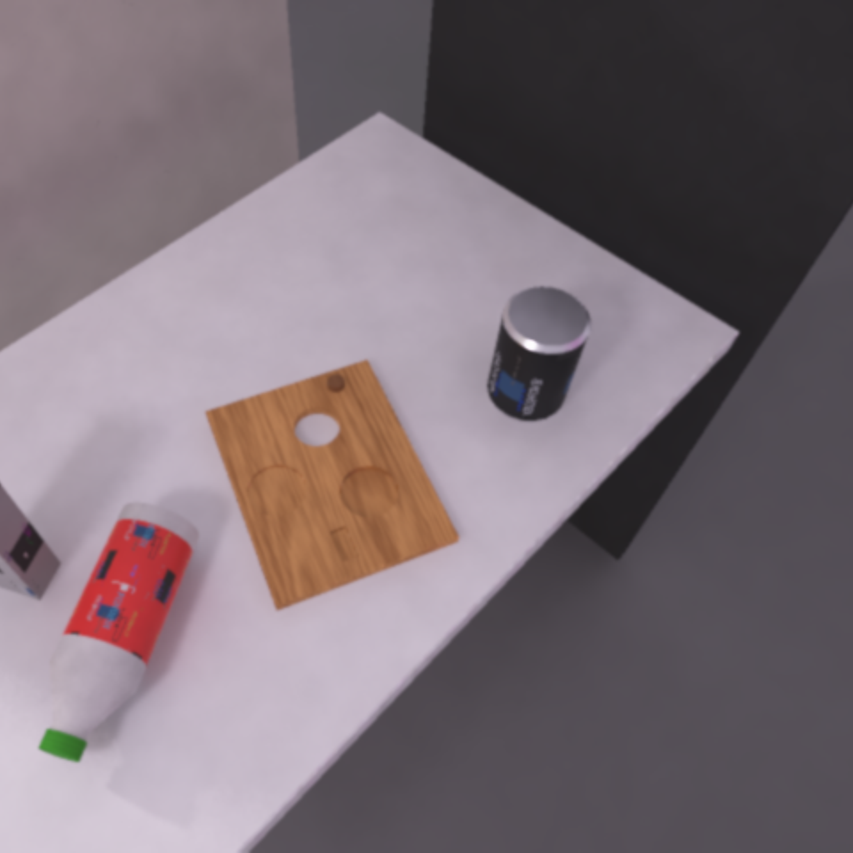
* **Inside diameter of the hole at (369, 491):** 2 inches
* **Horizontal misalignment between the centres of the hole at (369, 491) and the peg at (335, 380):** 5 inches
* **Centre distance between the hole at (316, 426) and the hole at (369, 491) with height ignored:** 3 inches
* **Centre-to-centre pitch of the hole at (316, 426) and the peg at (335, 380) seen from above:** 2 inches
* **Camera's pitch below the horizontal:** 56 deg
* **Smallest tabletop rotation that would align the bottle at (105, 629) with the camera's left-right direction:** 78 deg
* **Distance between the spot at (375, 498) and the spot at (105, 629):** 10 inches
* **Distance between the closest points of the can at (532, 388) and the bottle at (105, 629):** 12 inches
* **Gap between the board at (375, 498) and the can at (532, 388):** 4 inches
